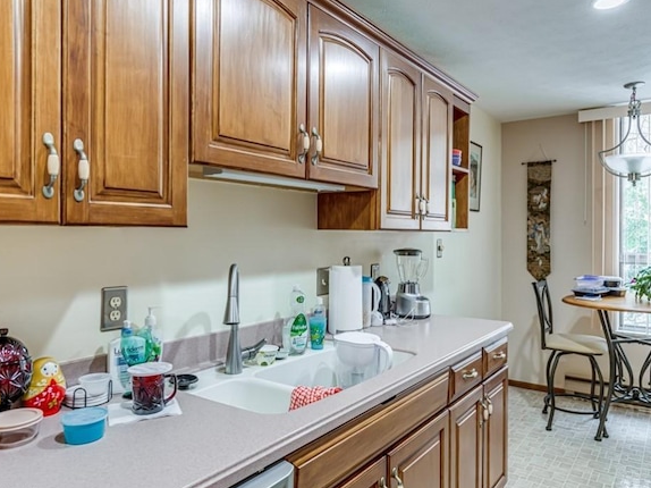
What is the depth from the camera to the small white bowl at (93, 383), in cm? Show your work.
Edges: (78, 383), (112, 383)
Actual size across the view ≈ 8.8 cm
Size in the image = 112 − 78 = 34 px
Focal length ≈ 460 px
Distance from the camera = focal length × actual size / size in the image = 460 × 8.8 / 34 = 119.1 cm
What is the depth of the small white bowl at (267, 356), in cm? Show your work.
Edges: (255, 356), (276, 356)
Actual size across the view ≈ 7.5 cm
Size in the image = 276 − 255 = 21 px
Distance from the camera = focal length × actual size / size in the image = 460 × 7.5 / 21 = 164.3 cm
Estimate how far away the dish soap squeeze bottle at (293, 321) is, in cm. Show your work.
Edges: (295, 287), (295, 355)
Actual size across the view ≈ 26.3 cm
Size in the image = 355 − 287 = 68 px
Distance from the camera = focal length × actual size / size in the image = 460 × 26.3 / 68 = 177.9 cm
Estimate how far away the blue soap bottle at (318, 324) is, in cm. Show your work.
Edges: (318, 298), (318, 350)
Actual size across the view ≈ 21.3 cm
Size in the image = 350 − 298 = 52 px
Distance from the camera = focal length × actual size / size in the image = 460 × 21.3 / 52 = 188.4 cm
